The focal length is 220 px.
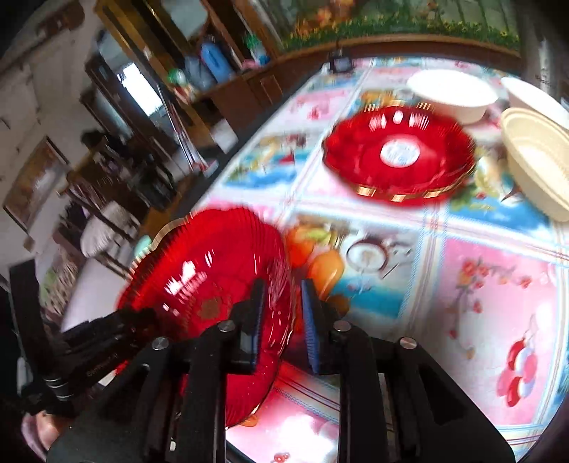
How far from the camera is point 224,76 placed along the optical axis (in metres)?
1.281

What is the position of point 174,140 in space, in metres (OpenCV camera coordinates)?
(-1.859, -1.594, 3.241)

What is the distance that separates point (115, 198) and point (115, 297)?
1.373 meters

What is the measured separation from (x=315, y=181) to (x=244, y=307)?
0.559 feet

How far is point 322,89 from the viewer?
391mm

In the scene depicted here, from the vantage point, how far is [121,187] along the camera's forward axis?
0.945 m

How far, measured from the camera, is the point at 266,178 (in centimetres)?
27.0

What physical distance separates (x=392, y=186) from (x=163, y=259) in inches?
9.61

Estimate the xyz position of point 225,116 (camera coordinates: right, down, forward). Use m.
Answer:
(-0.455, -0.939, 1.552)

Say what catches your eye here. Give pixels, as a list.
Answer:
- tablecloth (491, 292)

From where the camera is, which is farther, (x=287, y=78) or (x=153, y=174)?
(x=287, y=78)

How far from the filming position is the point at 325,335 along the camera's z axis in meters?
0.076

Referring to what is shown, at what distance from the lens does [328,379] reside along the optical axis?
0.116 meters

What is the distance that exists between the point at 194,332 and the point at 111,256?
1.631 metres

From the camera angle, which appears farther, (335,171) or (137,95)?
(137,95)

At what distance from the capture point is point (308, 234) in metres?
0.192

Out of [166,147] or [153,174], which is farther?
[166,147]

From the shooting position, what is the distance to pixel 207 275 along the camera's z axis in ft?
0.686
